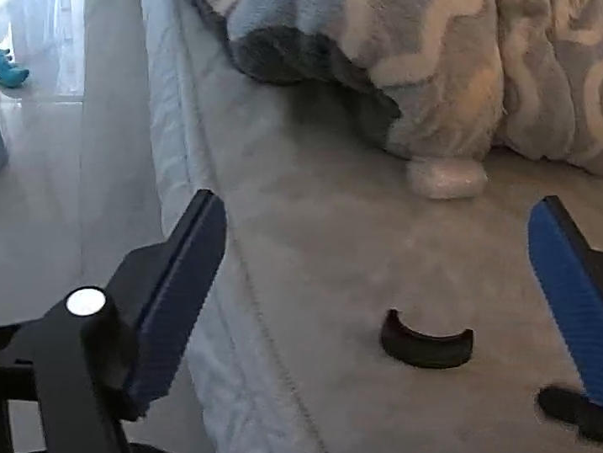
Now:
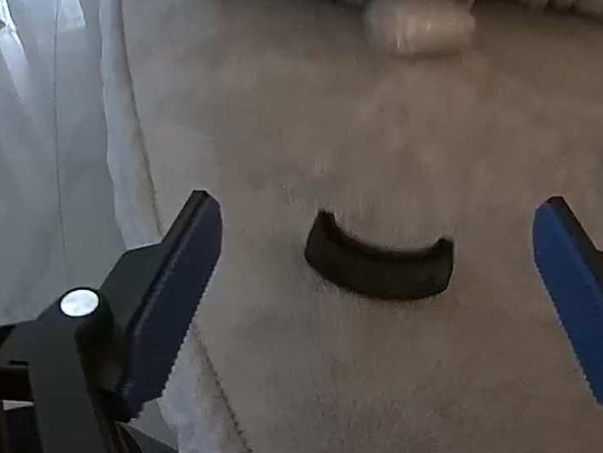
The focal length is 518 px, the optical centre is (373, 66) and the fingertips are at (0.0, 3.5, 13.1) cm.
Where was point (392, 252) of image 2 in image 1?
[432, 337]
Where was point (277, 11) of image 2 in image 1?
[341, 157]
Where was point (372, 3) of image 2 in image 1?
[413, 159]
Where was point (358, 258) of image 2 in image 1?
[410, 340]
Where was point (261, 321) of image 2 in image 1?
[343, 378]
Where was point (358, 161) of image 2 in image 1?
[405, 274]
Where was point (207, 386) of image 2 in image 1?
[300, 423]
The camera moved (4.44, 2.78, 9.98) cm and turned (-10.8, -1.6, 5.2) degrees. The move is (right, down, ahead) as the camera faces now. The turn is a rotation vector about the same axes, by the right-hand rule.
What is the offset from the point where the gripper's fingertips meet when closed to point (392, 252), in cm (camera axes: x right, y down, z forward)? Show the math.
Match in image 1: (432, 337)
Lens distortion: too large to triangulate
Estimated depth ≈ 18.5 cm
Right of the camera ≈ 0.7 cm
Down from the camera ≈ 6.9 cm
Offset = (right, down, depth) − fingertips = (0.7, 6.9, 18.5) − (0.0, 3.5, 13.1) = (0.7, 3.4, 5.4) cm
Between the fingers? no
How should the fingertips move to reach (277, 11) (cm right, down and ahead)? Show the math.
Match in image 1: (341, 157)
Lens distortion: small
With the camera's turn undone = (341, 157) rotated by (10.8, 1.6, -5.2) degrees = (360, 60)
Parallax in x = 360 − 277 = 83 px
Pixels from centre = 360 − 373 = -13 px
Depth = (focal length × move right − pixels from centre × move ahead) ÷ parallax = (518 × 4.44 − (-13) × 9.98) ÷ 83 = (2299.92 − (-129.74)) ÷ 83 = 2429.66 ÷ 83 = 29.3 cm
Right of the camera = (x − centre x) × depth ÷ focal length = (277 − 373) × 29.3 ÷ 518 = -5.4 cm
Down from the camera = (y − centre y) × depth ÷ focal length = (11 − 66) × 29.3 ÷ 518 = -3.1 cm
Offset = (right, down, depth) − fingertips = (-5.4, -3.1, 29.3) − (0.0, 3.5, 13.1) = (-5.4, -6.6, 16.2) cm
Between the fingers? no
